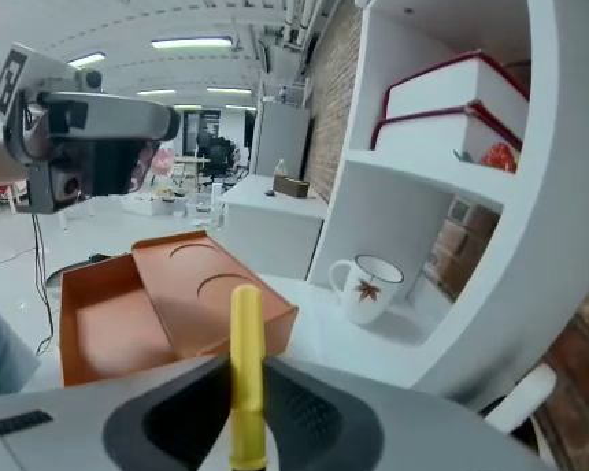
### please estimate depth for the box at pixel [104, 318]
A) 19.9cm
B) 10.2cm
A

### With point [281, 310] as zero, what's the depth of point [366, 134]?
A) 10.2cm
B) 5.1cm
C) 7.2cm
C

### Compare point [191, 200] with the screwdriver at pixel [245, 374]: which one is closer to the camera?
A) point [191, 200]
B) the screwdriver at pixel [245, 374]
B

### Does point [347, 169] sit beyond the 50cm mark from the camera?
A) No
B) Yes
A

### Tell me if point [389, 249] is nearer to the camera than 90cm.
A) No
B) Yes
B

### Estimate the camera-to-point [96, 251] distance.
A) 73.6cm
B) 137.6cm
B

